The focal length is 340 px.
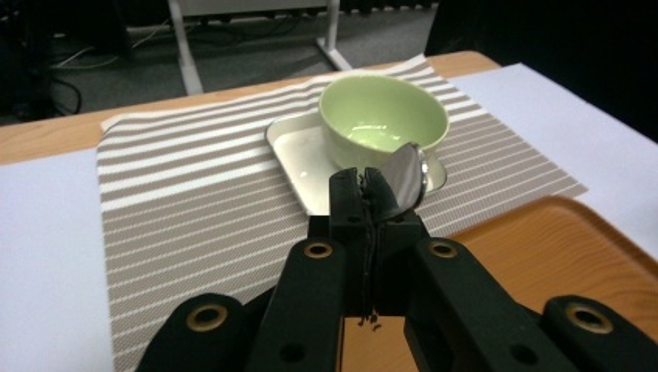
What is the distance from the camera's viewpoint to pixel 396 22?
2.194 m

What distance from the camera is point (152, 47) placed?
171.9 centimetres

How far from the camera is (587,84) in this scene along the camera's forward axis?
3.173 feet

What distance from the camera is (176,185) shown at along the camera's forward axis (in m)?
0.312

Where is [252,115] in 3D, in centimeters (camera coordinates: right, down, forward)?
(-9.1, -8.4, 39.6)

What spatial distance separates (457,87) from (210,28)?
1831 millimetres

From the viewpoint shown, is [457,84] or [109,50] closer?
[457,84]

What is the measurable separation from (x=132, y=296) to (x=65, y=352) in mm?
46

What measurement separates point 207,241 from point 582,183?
391mm

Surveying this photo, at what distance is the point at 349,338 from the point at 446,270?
0.604 feet

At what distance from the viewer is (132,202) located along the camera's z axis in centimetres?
29.4

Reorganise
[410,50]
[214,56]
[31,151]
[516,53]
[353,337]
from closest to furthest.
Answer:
[353,337]
[31,151]
[516,53]
[214,56]
[410,50]

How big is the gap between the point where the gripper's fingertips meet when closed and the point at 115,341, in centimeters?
20.4

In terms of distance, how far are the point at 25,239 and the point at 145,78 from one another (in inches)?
58.81

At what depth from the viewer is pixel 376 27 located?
211.0cm

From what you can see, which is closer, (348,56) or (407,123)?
(407,123)

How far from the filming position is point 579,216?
32.4cm

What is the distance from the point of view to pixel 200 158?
1.110 ft

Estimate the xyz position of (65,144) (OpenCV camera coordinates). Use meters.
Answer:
(-0.285, -0.045, 0.361)

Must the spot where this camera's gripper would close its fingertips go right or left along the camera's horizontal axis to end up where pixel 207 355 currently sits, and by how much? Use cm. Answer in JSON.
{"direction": "left", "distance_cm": 2.7}

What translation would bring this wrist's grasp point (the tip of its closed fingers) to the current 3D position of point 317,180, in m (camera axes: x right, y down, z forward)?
(-0.021, -0.013, 0.215)

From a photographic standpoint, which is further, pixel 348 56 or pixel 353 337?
pixel 348 56

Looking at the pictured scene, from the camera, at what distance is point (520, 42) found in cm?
118.5

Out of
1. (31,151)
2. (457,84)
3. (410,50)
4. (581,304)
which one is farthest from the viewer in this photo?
(410,50)

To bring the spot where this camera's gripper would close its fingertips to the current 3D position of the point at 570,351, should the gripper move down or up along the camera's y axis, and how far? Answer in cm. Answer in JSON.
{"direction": "down", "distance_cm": 1.8}

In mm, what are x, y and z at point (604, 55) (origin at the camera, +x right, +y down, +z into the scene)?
(751, -360, 913)

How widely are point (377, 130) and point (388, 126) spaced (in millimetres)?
13
